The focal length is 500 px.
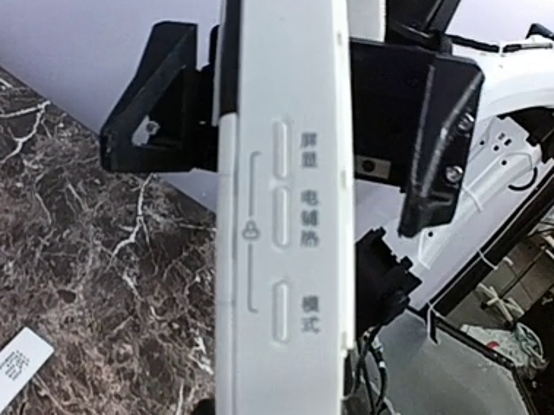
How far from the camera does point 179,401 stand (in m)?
0.395

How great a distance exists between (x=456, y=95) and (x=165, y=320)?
0.375m

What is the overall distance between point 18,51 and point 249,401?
2.470 feet

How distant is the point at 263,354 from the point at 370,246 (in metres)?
0.465

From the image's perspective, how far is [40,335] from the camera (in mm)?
353

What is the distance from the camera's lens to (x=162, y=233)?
1.878 feet

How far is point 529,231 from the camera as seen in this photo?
2.482 ft

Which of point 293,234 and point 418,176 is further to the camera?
point 418,176

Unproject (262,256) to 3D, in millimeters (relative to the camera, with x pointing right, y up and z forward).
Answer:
(-2, -8, 82)

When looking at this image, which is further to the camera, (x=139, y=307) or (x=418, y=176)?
(x=139, y=307)

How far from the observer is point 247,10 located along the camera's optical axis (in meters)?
0.088

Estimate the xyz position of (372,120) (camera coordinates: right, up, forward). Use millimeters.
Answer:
(42, 38, 214)

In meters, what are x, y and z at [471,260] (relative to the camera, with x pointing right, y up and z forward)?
(0.327, -0.095, 0.803)

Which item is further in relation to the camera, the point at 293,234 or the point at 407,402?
the point at 407,402

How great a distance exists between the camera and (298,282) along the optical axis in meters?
0.081

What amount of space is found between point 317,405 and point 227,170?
4.2 centimetres

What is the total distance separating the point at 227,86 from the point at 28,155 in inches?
19.70

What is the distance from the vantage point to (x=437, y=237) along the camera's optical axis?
51.5cm

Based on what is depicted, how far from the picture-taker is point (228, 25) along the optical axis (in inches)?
3.47

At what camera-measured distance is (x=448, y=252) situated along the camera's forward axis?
805 mm

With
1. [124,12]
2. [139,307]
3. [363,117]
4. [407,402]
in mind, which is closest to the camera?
[363,117]

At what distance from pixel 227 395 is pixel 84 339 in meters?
0.344

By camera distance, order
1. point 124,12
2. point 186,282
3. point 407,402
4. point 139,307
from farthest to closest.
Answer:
point 124,12, point 407,402, point 186,282, point 139,307
